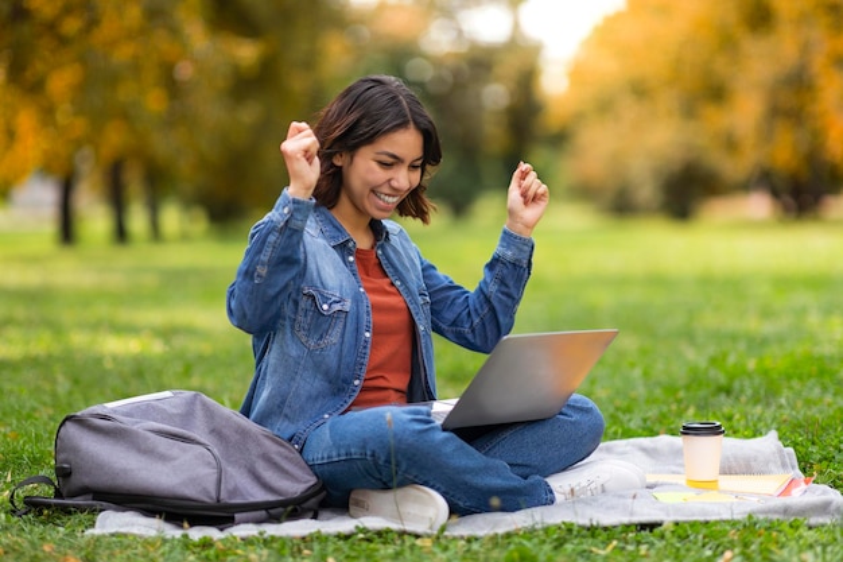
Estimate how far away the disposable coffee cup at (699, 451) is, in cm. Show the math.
Edge pixels: (703, 421), (696, 488)
Actual span ≈ 23.3 cm
Span in the image = √((703 - 696)² + (488 - 421)²) = 67 px
Focal length ≈ 1180 px
Distance from the camera = focal length × actual span / span in the image = 1180 × 23.3 / 67 = 410.4 cm
